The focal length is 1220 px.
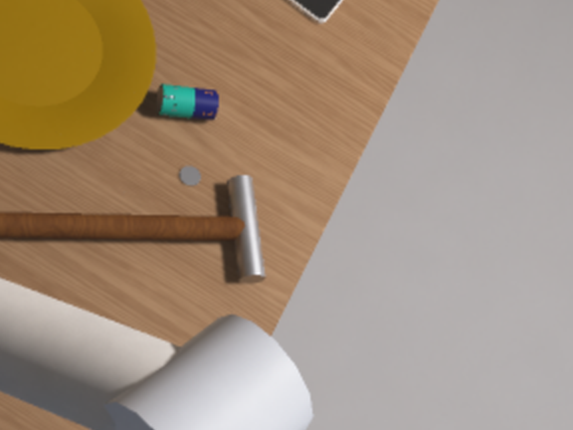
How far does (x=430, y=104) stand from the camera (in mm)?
2586

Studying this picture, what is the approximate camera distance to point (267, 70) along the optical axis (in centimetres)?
136.3

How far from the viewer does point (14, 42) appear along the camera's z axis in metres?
1.260

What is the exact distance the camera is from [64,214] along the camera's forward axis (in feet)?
3.886

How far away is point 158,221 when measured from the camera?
3.976 feet

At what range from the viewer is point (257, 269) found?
1229 millimetres

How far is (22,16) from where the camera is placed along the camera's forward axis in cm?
127.6

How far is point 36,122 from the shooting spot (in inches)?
48.22
